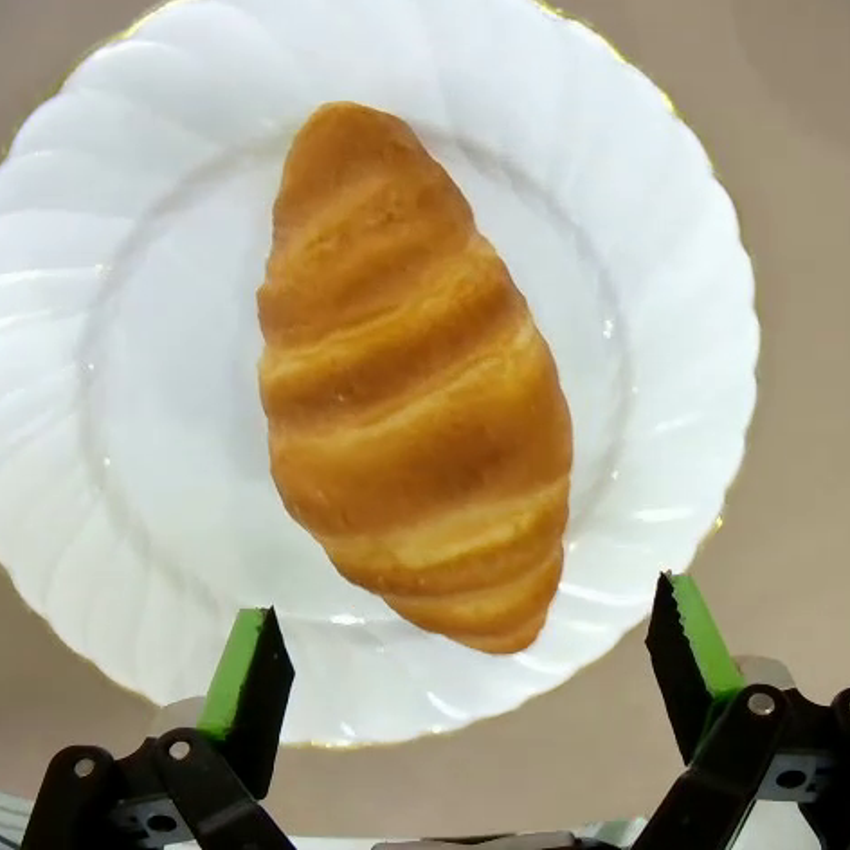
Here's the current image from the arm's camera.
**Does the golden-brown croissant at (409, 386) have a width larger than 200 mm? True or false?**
false

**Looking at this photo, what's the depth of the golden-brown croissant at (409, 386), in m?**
0.126 m

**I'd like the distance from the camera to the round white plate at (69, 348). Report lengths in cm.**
14.4 cm

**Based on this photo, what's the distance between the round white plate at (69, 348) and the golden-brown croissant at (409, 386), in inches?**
3.4 in

